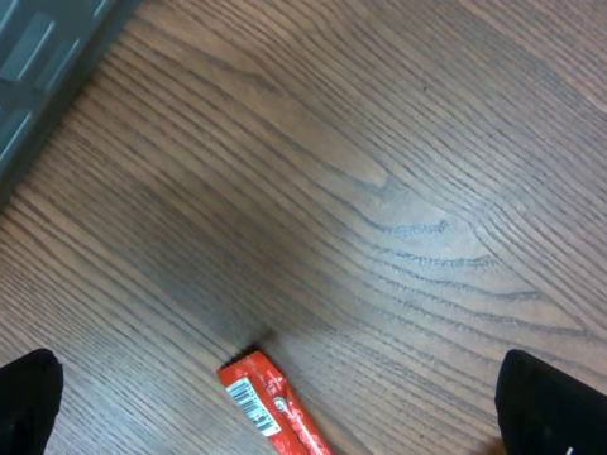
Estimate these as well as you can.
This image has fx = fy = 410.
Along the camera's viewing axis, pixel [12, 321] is 21.9 centimetres out.
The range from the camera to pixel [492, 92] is 21.9 centimetres.
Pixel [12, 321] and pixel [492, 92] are 29.0 centimetres apart.
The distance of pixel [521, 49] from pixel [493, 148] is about 5.2 centimetres.
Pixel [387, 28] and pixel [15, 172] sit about 20.5 centimetres from each other.
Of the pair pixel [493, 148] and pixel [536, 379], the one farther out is pixel [493, 148].
